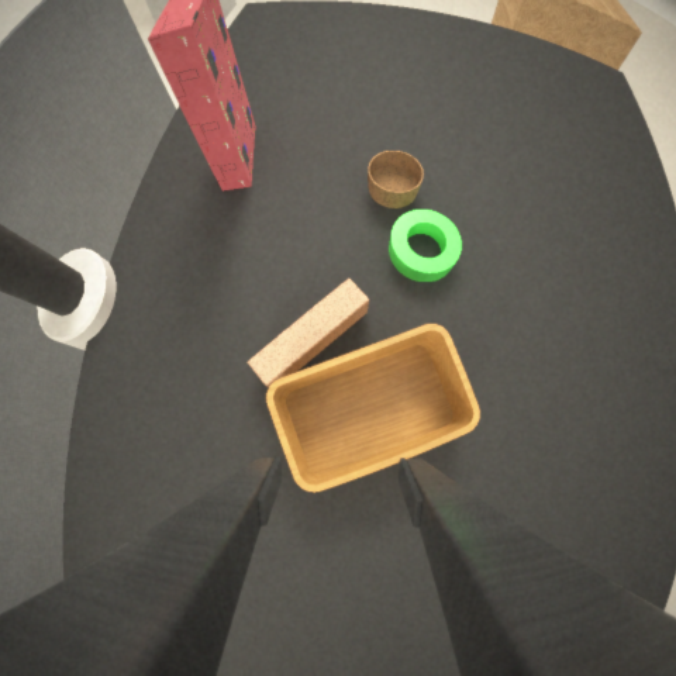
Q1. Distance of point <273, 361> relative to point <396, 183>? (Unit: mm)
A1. 186 millimetres.

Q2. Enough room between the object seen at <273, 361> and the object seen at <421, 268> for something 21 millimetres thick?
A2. Yes.

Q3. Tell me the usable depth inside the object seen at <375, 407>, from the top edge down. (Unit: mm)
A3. 47 millimetres.

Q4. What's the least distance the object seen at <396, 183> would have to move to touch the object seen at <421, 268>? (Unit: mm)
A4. 15 millimetres.

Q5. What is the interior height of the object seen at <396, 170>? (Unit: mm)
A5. 19 millimetres.

